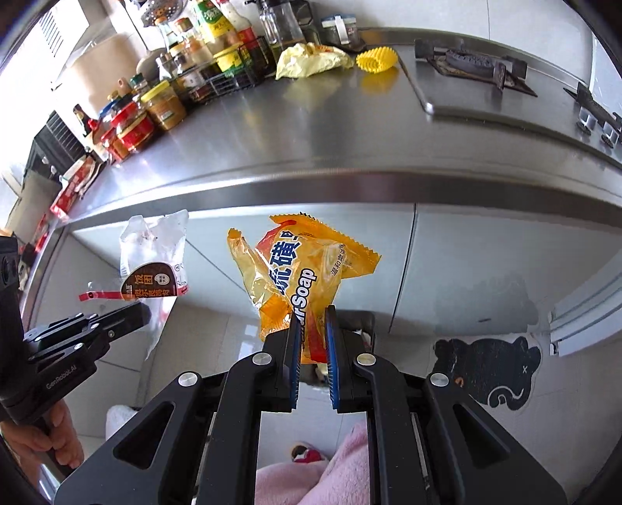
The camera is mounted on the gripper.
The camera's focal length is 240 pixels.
- sensor-to-orange soap wrapper located at (299, 267) distance: 11.6 cm
- far object the point at (324, 66) vs the point at (435, 369): the point at (435, 369)
- the point at (218, 358) or the point at (301, 224) farther away: the point at (218, 358)
- front-most of the point at (185, 255), the point at (483, 283): the point at (483, 283)
- estimated depth of the point at (146, 255): 14.4 cm
